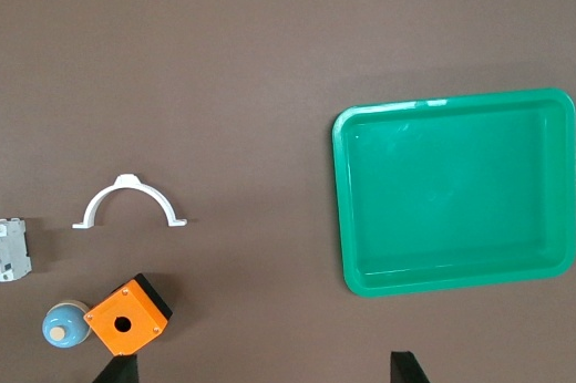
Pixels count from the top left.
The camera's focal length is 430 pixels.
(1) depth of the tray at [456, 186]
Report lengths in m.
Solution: 0.610m
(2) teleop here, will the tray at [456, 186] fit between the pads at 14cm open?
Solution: no
